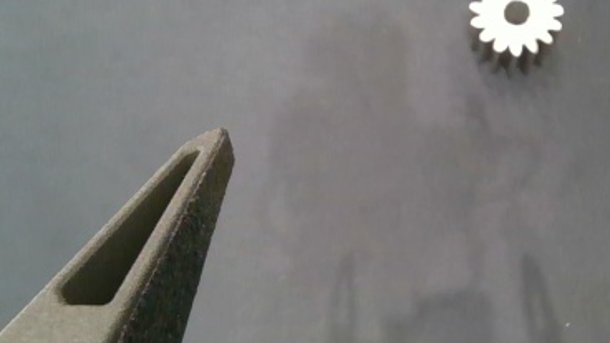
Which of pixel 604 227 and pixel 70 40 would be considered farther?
pixel 70 40

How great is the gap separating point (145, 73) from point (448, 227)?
0.215 m

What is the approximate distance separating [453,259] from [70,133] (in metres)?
0.251

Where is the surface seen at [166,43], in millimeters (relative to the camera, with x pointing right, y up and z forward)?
(-87, 83, 365)

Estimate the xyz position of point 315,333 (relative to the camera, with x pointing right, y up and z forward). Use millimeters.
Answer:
(7, -92, 307)

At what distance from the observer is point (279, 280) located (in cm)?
31.8

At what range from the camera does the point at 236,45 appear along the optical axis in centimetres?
35.4

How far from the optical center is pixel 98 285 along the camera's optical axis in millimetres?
90

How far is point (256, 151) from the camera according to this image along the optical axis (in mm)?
337

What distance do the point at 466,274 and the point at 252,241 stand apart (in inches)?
4.96

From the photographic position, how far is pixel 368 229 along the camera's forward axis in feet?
1.023

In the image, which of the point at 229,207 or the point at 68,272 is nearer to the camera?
the point at 68,272

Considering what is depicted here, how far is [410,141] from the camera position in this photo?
1.038 feet

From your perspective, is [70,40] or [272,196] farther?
[70,40]

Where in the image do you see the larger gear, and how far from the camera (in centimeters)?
[518,19], 29.4 centimeters

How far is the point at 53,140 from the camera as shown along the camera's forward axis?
0.367 metres

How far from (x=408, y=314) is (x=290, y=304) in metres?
0.068

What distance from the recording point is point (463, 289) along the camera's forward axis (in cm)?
29.3
